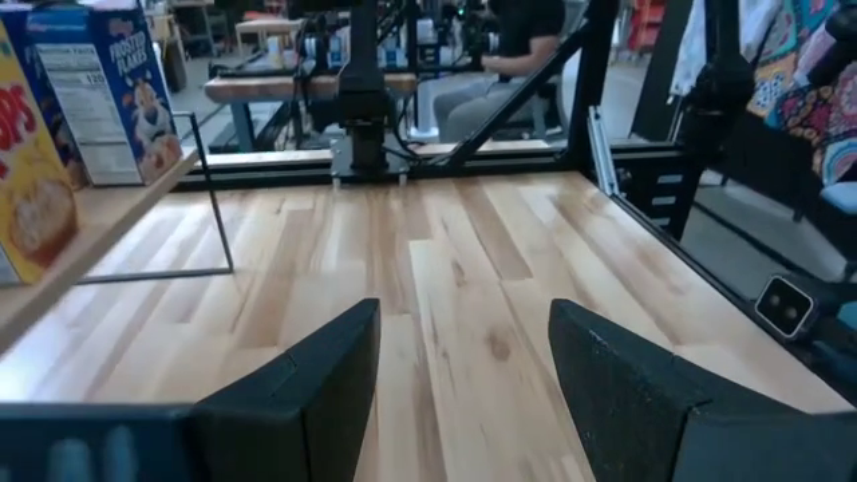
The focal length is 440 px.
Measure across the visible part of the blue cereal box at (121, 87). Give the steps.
Actual size ≈ 7.6 cm
Endpoints: (60, 105), (160, 76)
Size in pixels = √((160 − 60)² + (105 − 76)²) = 104 px
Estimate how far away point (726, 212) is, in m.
2.62
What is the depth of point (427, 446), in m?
0.31
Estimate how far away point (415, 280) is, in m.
0.48
